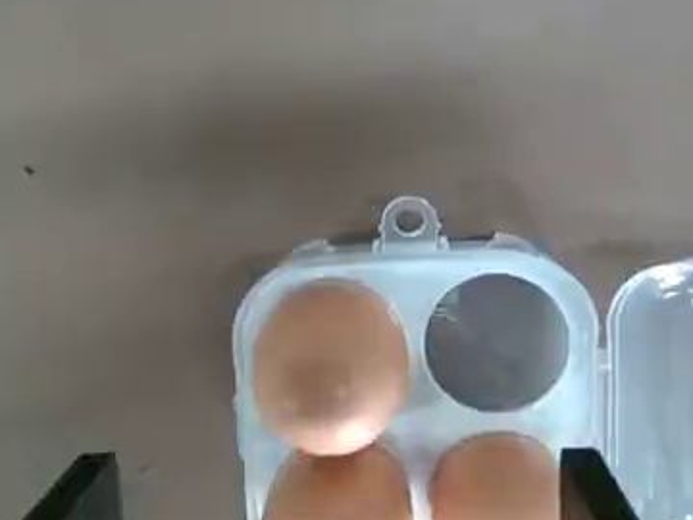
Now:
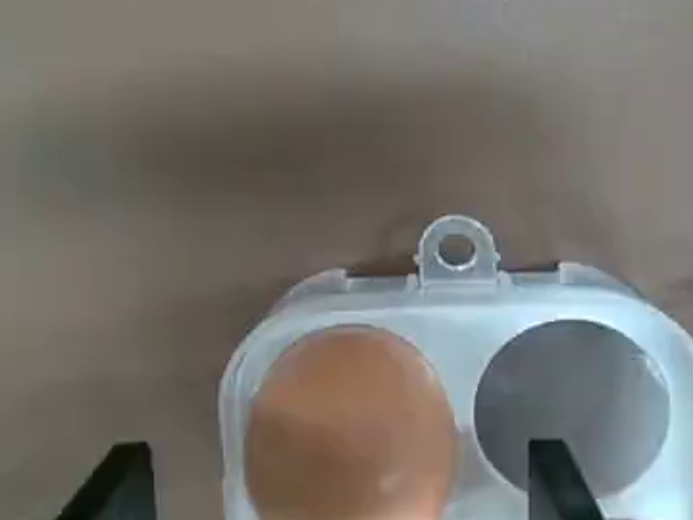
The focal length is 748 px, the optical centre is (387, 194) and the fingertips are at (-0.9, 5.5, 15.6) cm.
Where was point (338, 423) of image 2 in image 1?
[321, 349]
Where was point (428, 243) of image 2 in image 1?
[388, 216]
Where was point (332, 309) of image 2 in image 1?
[317, 265]
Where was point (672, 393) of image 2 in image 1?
[570, 328]
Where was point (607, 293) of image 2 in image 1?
[522, 253]
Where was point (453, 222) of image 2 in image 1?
[406, 201]
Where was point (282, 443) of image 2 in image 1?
[279, 367]
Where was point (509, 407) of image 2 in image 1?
[451, 338]
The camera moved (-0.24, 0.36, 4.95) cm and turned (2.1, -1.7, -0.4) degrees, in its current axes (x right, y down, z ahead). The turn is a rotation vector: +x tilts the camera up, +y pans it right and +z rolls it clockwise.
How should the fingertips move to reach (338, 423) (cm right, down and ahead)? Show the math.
Match in image 1: (321, 349)
Lens distortion: small
Without the rotation = (321, 349) rotated by (-2.1, 1.7, 0.4) degrees = (342, 377)
Shift in y = 377 − 423 = -46 px
Pixels from centre = 377 − 194 = 183 px
Depth = (focal length × move down − pixels from centre × move ahead) / shift = (748 × 0.36 − 183 × 4.95) / (-46) = (269.28 − 905.85) / (-46) = -636.57 / (-46) = 13.8 cm
Right of the camera = (x − centre x) × depth / focal length = (338 − 387) × 13.8 / 748 = -0.9 cm
Down from the camera = (y − centre y) × depth / focal length = (423 − 194) × 13.8 / 748 = 4.2 cm
Offset = (right, down, depth) − fingertips = (-0.9, 4.2, 13.8) − (-0.9, 5.5, 15.6) = (0.0, -1.3, -1.8) cm
Would closing now pinch that exact spot? maybe
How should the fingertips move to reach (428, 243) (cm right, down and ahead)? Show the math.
Match in image 1: (388, 216)
Lens distortion: small
Without the rotation = (388, 216) rotated by (-2.1, 1.7, 0.4) degrees = (410, 244)
Shift in x = 410 − 428 = -18 px
Pixels from centre = 410 − 387 = 23 px
Depth = (focal length × move right − pixels from centre × move ahead) / shift = (748 × (-0.24) − 23 × 4.95) / (-18) = (-179.52 − 113.85) / (-18) = -293.37 / (-18) = 16.3 cm
Right of the camera = (x − centre x) × depth / focal length = (428 − 387) × 16.3 / 748 = 0.9 cm
Down from the camera = (y − centre y) × depth / focal length = (243 − 194) × 16.3 / 748 = 1.1 cm
Offset = (right, down, depth) − fingertips = (0.9, 1.1, 16.3) − (-0.9, 5.5, 15.6) = (1.8, -4.4, 0.7) cm
Would closing now pinch that exact spot? no
